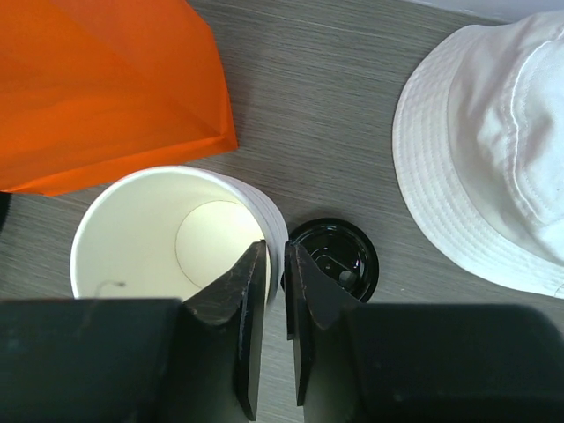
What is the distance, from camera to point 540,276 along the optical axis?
0.30 meters

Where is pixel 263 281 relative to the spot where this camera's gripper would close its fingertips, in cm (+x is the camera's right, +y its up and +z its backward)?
(-0.4, -0.7, 2.9)

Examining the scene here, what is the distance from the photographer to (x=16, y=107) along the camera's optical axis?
153 mm

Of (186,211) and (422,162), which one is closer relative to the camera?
(186,211)

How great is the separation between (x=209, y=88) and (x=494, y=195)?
0.22 metres

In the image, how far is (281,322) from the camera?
1.097 feet

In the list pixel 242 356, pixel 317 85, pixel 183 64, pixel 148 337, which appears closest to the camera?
pixel 148 337

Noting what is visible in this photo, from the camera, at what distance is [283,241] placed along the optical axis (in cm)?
16.1

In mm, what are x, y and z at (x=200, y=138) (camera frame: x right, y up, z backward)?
(-68, 59, -281)

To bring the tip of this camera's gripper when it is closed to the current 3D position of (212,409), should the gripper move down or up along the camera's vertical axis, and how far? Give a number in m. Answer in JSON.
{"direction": "down", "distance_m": 0.016}

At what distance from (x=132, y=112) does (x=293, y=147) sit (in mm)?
174

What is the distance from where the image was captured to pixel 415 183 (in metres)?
0.32

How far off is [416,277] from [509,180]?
0.445 feet

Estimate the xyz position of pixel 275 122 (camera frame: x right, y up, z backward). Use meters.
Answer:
(-0.008, 0.086, -0.338)

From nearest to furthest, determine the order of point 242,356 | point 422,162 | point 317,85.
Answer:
point 242,356 → point 422,162 → point 317,85

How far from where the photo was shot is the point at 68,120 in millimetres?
181

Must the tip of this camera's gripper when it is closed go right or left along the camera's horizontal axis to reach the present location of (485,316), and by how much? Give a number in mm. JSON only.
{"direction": "right", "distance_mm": 23}

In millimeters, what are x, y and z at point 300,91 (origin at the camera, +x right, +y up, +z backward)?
(17, 117, -337)

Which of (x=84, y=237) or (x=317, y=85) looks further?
(x=317, y=85)

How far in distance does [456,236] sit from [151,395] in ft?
1.06

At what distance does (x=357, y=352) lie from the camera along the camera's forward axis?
34 millimetres

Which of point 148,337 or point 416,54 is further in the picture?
point 416,54

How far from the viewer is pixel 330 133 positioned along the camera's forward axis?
333 millimetres

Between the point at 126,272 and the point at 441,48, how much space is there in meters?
0.32

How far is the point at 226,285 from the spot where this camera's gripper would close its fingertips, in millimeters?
56

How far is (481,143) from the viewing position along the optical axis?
23.4cm

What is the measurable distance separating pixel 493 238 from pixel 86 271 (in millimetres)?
300
